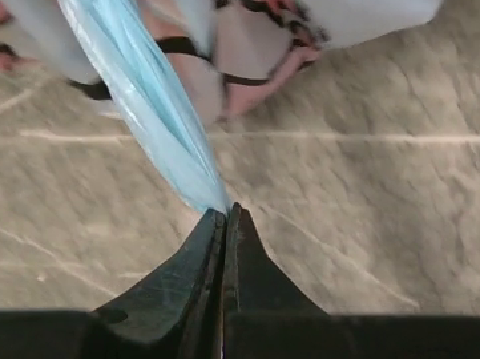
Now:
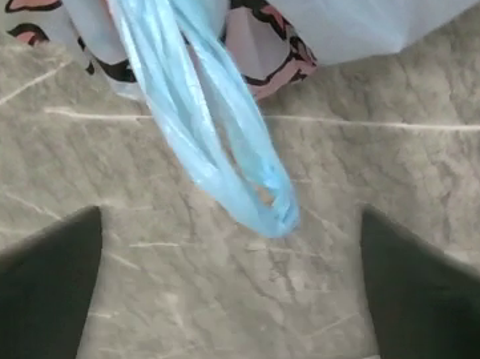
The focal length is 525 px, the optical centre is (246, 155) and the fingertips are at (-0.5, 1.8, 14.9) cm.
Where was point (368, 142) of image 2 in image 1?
[370, 158]
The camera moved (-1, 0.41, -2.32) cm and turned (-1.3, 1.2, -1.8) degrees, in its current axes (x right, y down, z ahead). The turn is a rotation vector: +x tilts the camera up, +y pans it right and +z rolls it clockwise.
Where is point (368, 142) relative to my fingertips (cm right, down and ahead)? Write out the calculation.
Same point in image 1: (370, 158)
Lens distortion: small
With the camera's turn undone = (370, 158) rotated by (1.3, -1.2, 1.8) degrees = (358, 150)
Shift in x = 358 - 368 = -10 px
Pixels from centre = 358 - 246 = 112 px
Depth = (focal length * move right - pixels from centre * move ahead) / shift = (525 * (-1) - 112 * (-2.32)) / (-10) = (-525 - (-259.84)) / (-10) = -265.16 / (-10) = 26.5 cm
Right of the camera = (x - centre x) * depth / focal length = (368 - 246) * 26.5 / 525 = 6.2 cm
Down from the camera = (y - centre y) * depth / focal length = (142 - 155) * 26.5 / 525 = -0.7 cm
From the fingertips = (right, down, depth) - fingertips = (6.2, -0.7, 26.5) - (-0.5, 1.8, 14.9) = (6.7, -2.5, 11.6) cm
Would the fingertips close on that exact spot? no
